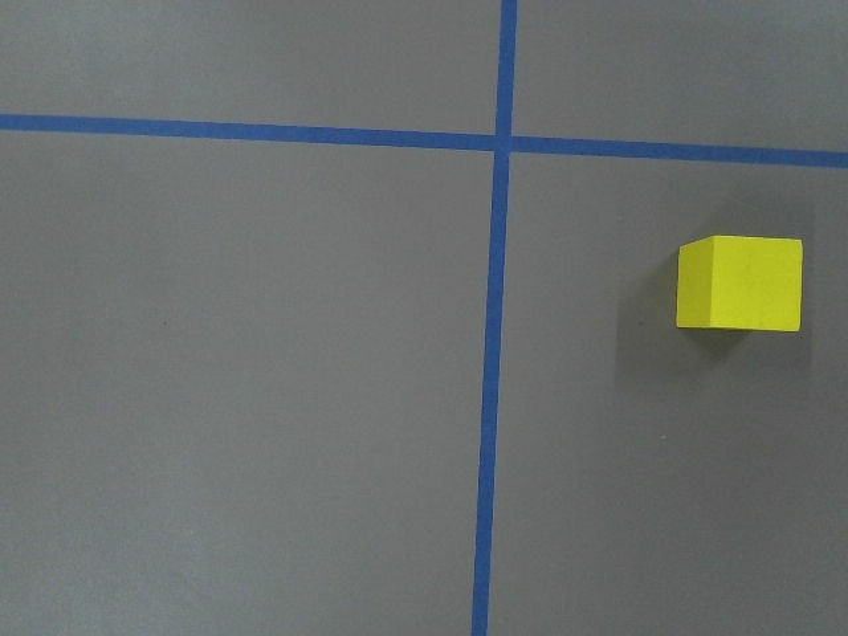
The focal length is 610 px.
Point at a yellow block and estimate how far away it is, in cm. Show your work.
Position in the image: (740, 281)
Edge pixels: (738, 330), (741, 236)
Span in the image = √((741 - 738)² + (330 - 236)²) = 94 px
Real span ≈ 5.1 cm
Depth = focal length × real span / span in the image = 610 × 5.1 / 94 = 33.1 cm
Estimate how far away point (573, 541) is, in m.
0.385
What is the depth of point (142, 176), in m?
0.384
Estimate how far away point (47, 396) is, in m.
0.383
